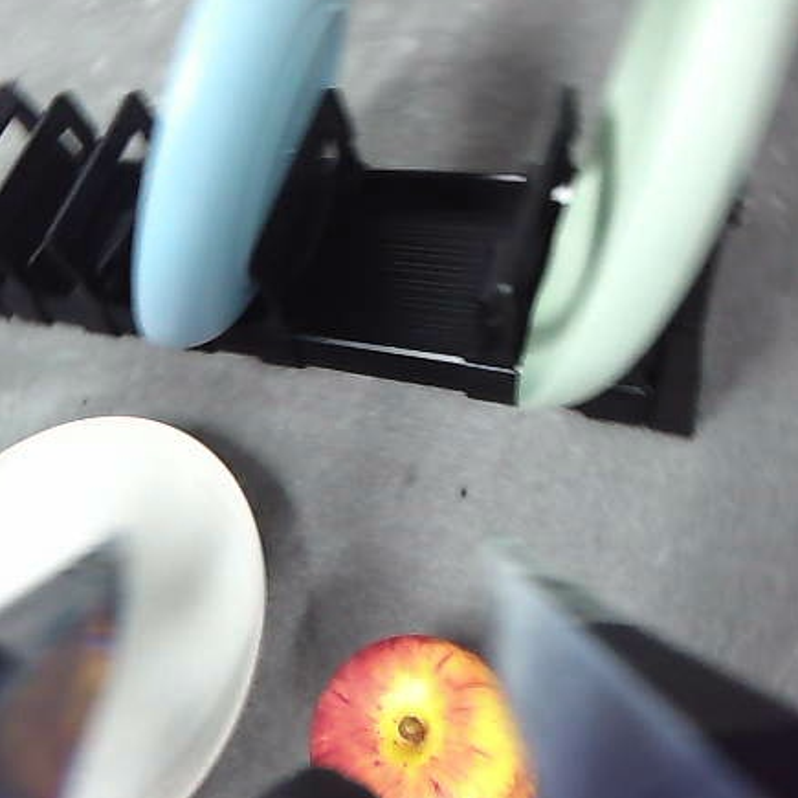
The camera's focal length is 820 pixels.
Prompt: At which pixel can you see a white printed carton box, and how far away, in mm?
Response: I can't tell, because I don't see any white printed carton box.

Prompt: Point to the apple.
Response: [421, 740]

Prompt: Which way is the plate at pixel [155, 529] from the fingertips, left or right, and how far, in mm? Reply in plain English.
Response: The side-to-side move that centers the gripper on the plate at pixel [155, 529] is 71 millimetres to the left.

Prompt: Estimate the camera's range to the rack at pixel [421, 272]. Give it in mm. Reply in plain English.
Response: The distance between the camera and the rack at pixel [421, 272] comes out to 409 millimetres.

